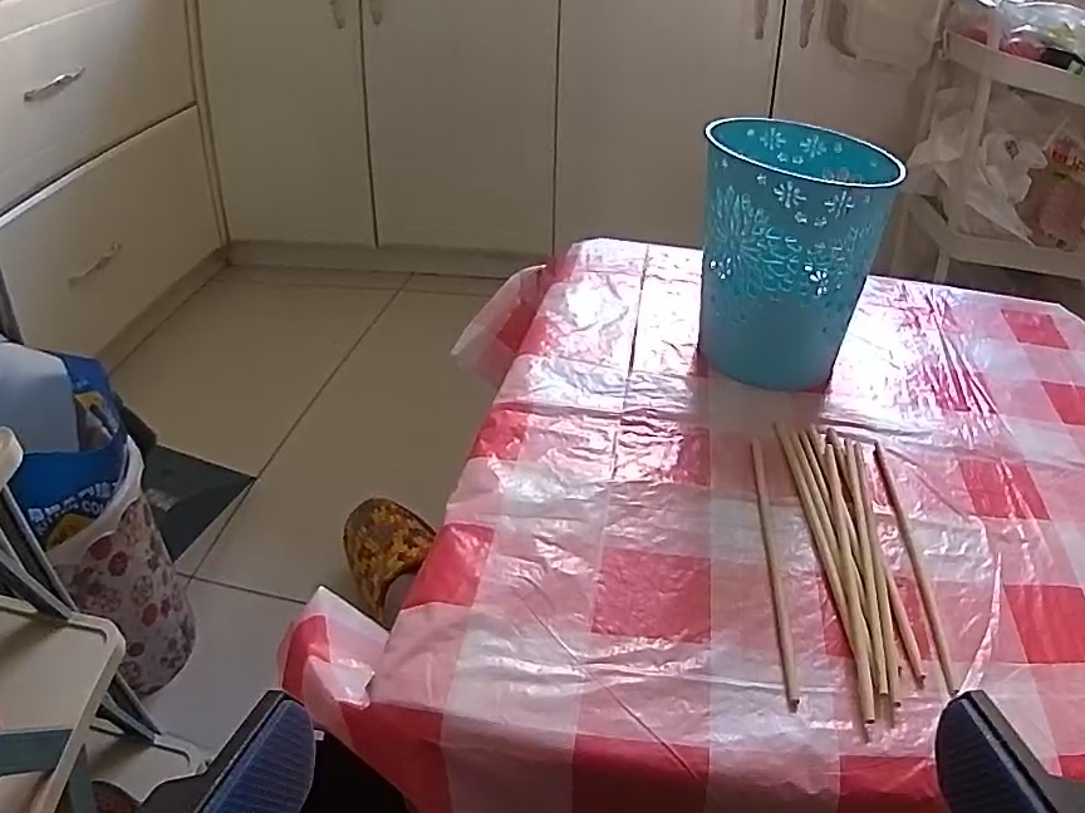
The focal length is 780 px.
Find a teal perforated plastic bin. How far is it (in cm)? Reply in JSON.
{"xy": [796, 207], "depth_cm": 42.3}
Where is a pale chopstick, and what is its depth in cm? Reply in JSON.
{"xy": [789, 671], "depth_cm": 33.7}
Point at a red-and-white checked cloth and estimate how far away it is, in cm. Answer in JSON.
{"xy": [573, 699], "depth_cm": 32.0}
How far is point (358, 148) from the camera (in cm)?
132.7
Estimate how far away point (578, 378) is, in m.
0.509
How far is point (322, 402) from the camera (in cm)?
119.2
